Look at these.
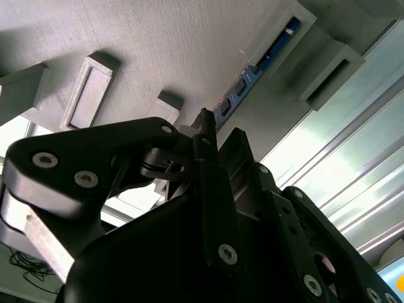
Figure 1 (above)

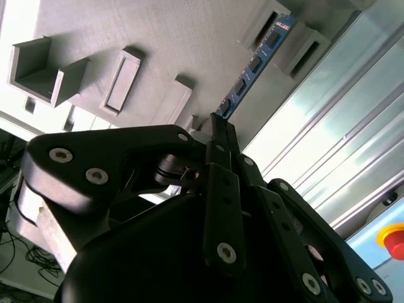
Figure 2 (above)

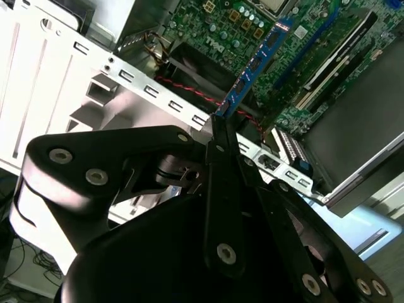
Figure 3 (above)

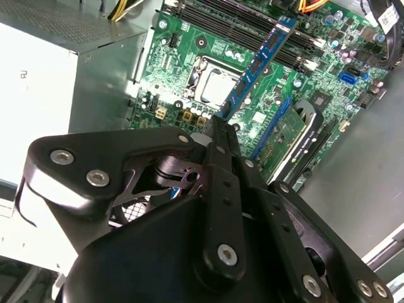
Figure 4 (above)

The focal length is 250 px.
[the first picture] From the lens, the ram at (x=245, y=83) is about 14.2 centimeters away.
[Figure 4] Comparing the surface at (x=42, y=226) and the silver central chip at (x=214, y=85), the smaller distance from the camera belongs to the surface at (x=42, y=226).
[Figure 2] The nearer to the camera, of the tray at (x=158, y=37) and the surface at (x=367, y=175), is the tray at (x=158, y=37).
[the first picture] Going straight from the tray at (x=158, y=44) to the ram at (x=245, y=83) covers 5.9 centimeters.
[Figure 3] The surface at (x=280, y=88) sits 31.9 centimeters from the camera.
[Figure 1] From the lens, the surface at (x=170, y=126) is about 11.4 centimeters away.
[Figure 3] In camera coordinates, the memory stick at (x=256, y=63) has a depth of 15.4 centimeters.
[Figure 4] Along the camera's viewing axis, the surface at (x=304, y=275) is 6.7 centimeters out.
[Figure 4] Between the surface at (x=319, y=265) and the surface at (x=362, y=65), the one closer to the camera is the surface at (x=319, y=265).
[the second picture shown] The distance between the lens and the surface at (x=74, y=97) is 23.1 centimeters.
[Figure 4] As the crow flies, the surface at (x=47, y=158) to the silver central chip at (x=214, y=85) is 22.7 centimeters.
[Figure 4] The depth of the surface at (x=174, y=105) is 29.7 centimeters.
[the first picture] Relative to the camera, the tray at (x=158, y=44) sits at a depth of 15.1 centimeters.
